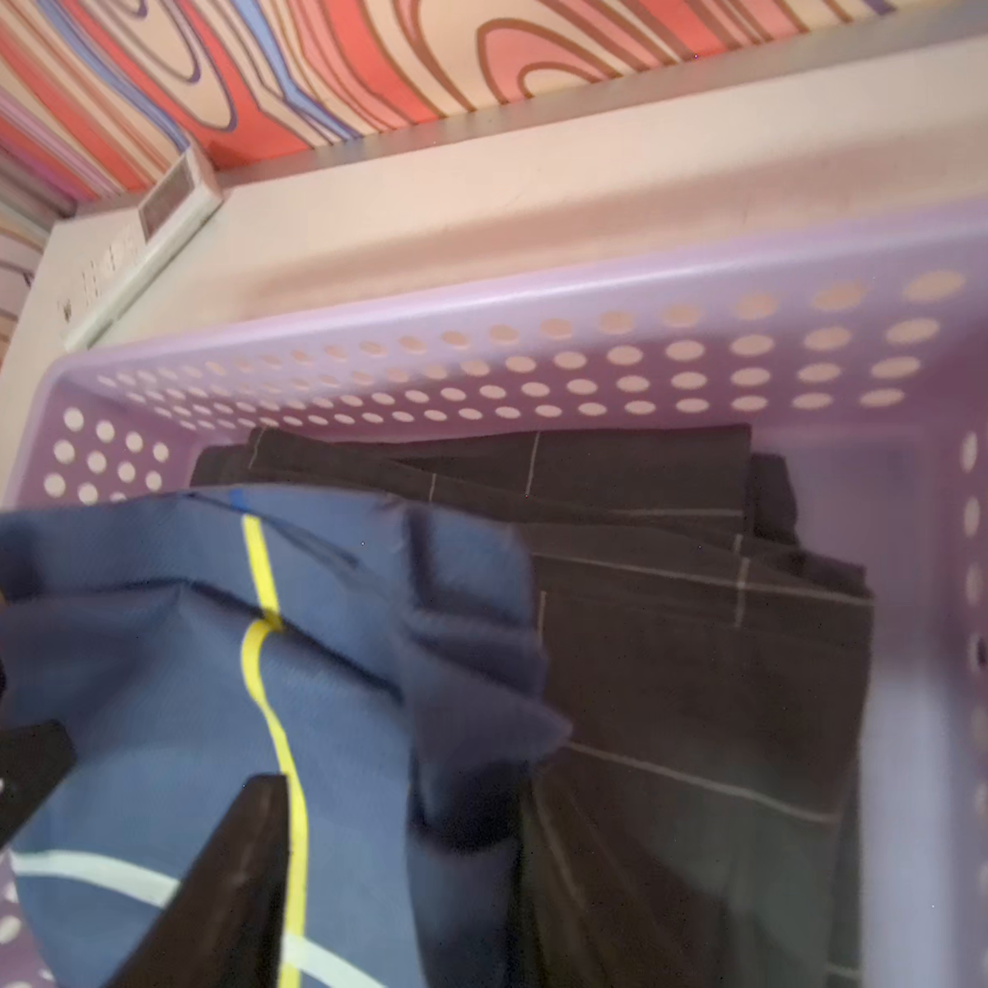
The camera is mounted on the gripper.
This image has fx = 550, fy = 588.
the basket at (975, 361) distance (gripper tips) ... 6 inches
